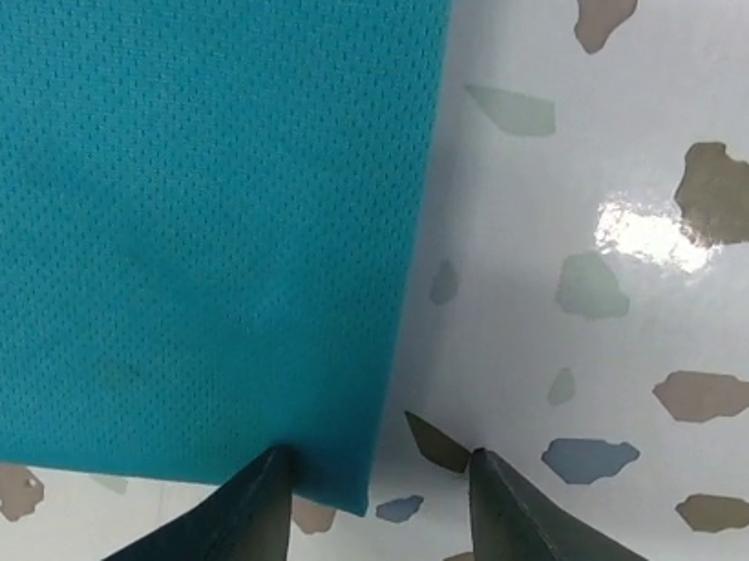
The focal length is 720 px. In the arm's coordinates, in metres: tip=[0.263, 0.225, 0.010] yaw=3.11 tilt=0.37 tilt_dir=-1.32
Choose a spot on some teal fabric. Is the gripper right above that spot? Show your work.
Teal fabric: pixel (105, 174)
Going straight down, the gripper lands at: (378, 468)
Offset right in the image ≈ -0.043 m
Offset up in the image ≈ 0.062 m
Image right, in the arm's axes = (cos(yaw), sin(yaw)) = (cos(3.11), sin(3.11)) = (-1.000, 0.032)
Image up, in the arm's axes = (-sin(yaw), cos(yaw)) = (-0.032, -1.000)
Move = offset right × image right + offset up × image up = -0.043 × (-1.000, 0.032) + 0.062 × (-0.032, -1.000) = (0.041, -0.063) m
New position = tip + move = (0.263, 0.225) + (0.041, -0.063) = (0.304, 0.162) m
Length of the move = √(0.041² + (-0.063)²) = 0.075 m
Lined up (within 0.02 m)? 0.075 ≥ 0.02, so no
